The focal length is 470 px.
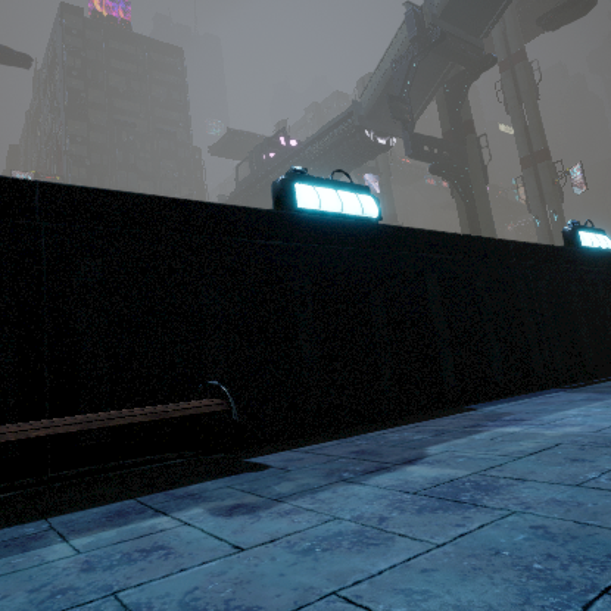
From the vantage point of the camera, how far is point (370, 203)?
508 centimetres

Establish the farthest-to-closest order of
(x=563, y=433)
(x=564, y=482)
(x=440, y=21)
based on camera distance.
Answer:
(x=440, y=21)
(x=563, y=433)
(x=564, y=482)

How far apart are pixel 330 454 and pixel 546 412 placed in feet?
6.94

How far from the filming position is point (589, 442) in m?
2.86

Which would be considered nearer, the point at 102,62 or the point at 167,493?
the point at 167,493

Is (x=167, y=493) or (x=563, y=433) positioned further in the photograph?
(x=563, y=433)

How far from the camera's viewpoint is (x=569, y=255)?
7.90 meters

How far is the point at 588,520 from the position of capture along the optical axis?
1.63 m

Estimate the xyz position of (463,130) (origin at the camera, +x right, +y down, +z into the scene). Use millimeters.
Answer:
(10317, -11932, 33186)

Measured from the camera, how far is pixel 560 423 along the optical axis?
3618 millimetres

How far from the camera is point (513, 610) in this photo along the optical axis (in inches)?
43.3

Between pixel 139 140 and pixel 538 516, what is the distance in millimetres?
67570

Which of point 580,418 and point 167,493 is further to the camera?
point 580,418

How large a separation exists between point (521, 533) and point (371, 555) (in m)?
0.47

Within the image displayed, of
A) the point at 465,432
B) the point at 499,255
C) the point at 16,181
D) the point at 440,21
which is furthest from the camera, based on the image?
the point at 440,21

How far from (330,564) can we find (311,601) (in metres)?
0.22

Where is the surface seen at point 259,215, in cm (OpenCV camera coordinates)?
(-43, -81, 416)

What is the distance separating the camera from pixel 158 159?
60464 millimetres

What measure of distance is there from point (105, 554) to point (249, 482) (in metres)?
1.00

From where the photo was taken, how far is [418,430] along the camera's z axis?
382cm

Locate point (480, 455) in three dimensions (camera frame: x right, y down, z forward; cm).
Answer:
(91, 80, 272)

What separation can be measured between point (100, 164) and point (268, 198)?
87.1 ft

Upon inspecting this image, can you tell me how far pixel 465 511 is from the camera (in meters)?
1.78
